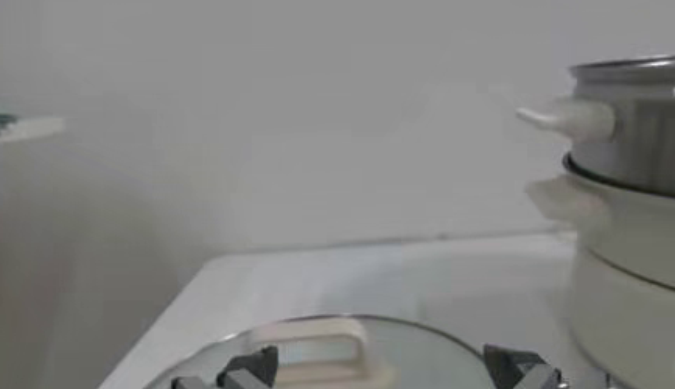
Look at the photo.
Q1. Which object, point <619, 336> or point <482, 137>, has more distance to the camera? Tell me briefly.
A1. Probably point <482, 137>.

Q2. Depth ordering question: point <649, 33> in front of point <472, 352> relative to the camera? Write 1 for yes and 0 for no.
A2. 0

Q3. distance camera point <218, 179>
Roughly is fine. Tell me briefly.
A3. Depth: 70 cm.

